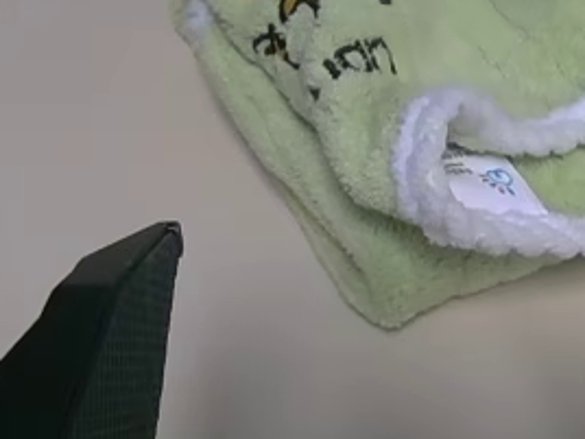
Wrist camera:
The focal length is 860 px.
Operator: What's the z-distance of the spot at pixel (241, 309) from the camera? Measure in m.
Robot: 0.221 metres.
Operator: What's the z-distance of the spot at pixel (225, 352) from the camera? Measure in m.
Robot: 0.213 metres.
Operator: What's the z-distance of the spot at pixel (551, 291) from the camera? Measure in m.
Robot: 0.219 metres.
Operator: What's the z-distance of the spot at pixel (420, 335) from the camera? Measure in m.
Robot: 0.213 metres.
